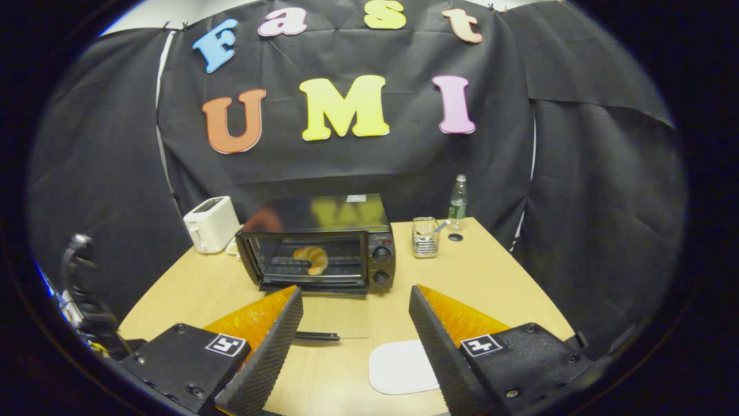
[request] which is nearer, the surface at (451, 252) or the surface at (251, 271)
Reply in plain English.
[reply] The surface at (251, 271) is the nearer one.
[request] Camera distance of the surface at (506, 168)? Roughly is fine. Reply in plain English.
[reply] Approximately 901 mm.
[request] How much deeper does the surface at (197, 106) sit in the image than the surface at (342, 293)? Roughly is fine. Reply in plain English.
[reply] My estimate is 167 mm.
